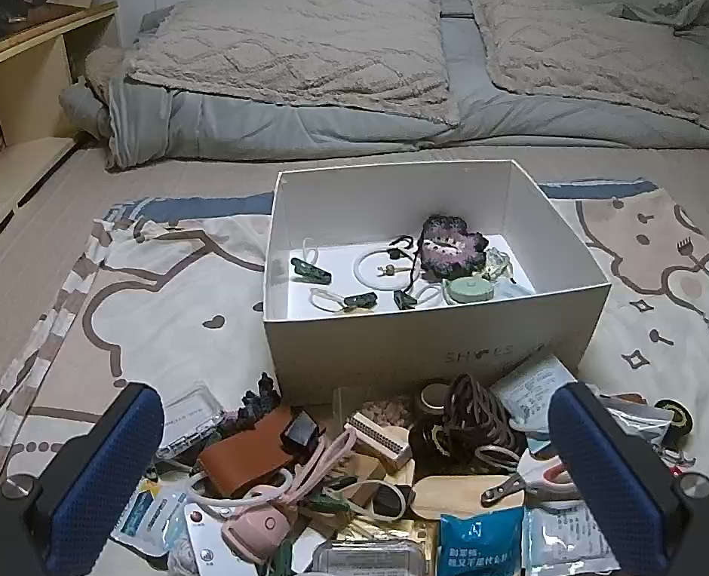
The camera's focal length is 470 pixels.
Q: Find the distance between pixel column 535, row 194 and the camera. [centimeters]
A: 51.5cm
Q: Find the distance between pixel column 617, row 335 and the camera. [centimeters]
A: 47.5cm
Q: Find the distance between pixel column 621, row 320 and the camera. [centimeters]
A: 49.2cm
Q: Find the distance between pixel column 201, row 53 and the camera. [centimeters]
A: 81.8cm
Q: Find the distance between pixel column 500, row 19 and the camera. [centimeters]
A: 97.3cm
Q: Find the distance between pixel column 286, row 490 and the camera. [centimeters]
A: 30.8cm
